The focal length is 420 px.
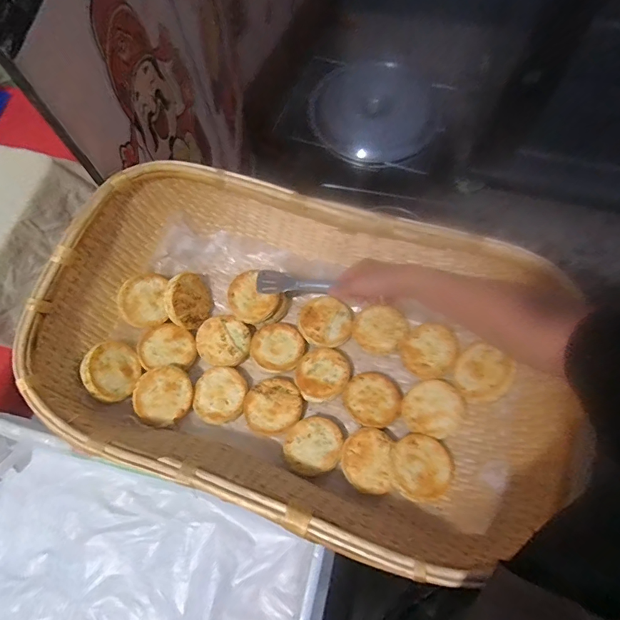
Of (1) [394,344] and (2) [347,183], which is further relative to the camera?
(2) [347,183]

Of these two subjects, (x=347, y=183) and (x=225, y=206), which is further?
(x=347, y=183)

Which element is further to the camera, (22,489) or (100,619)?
(22,489)

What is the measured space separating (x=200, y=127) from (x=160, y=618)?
1.074 meters

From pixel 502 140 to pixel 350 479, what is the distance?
1721mm

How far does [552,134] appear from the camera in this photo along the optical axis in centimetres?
152.6

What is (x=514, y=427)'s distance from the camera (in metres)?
0.638

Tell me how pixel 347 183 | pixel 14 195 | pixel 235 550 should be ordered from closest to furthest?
pixel 235 550
pixel 14 195
pixel 347 183

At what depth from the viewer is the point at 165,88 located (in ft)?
2.959

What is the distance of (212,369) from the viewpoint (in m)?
0.755

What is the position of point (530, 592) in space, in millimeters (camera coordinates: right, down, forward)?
(155, 198, 295)

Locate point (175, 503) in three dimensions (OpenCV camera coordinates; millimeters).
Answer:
(-223, 321, 696)

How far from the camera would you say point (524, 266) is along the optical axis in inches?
25.71

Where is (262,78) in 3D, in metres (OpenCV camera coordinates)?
(-0.210, -1.020, 1.852)

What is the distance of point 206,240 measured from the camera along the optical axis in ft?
2.730

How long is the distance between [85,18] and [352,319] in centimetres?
63.8

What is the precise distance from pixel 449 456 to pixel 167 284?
0.561 meters

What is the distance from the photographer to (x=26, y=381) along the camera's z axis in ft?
1.907

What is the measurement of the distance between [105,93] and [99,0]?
13.7 cm

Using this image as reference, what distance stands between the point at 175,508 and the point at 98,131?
24.80 inches

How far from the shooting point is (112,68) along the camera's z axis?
0.703 m

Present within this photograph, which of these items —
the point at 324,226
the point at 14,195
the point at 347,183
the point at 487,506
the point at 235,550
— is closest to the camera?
the point at 487,506

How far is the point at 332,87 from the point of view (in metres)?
1.558
